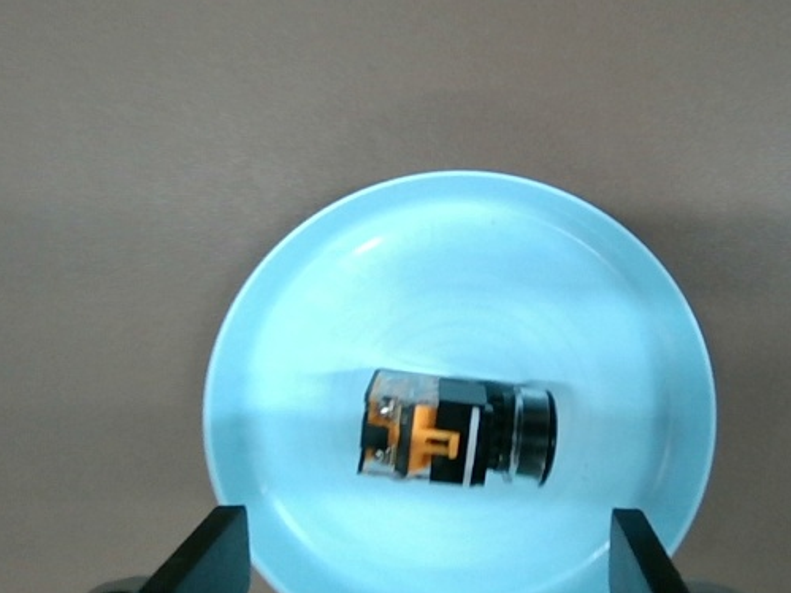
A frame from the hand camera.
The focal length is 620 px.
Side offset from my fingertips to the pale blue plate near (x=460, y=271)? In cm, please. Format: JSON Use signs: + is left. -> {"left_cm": -0.7}
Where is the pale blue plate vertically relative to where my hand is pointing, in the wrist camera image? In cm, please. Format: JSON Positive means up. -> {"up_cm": 7.0}
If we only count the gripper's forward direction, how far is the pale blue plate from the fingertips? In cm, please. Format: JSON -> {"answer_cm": 6.9}
